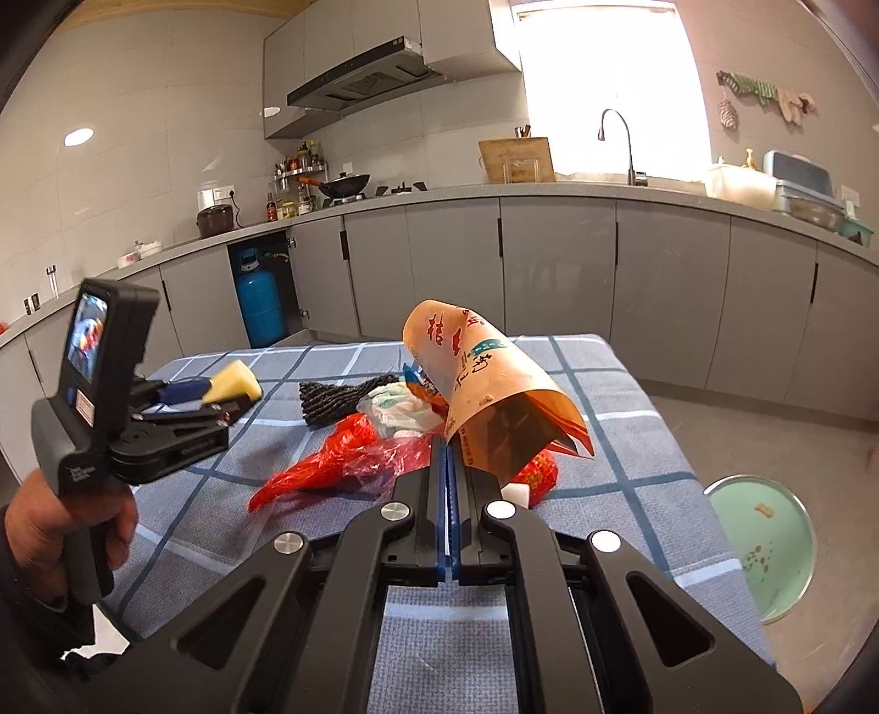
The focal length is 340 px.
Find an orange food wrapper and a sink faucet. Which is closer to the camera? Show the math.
Orange food wrapper: at (514, 427), depth: about 12.3 cm
Sink faucet: at (636, 177), depth: about 117.5 cm
Comparison: 12.3 < 117.5
Closer: orange food wrapper
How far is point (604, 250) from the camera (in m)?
1.021
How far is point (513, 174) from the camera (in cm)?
143.8
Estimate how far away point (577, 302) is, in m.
1.156
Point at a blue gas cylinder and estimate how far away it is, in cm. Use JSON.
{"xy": [257, 288], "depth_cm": 173.1}
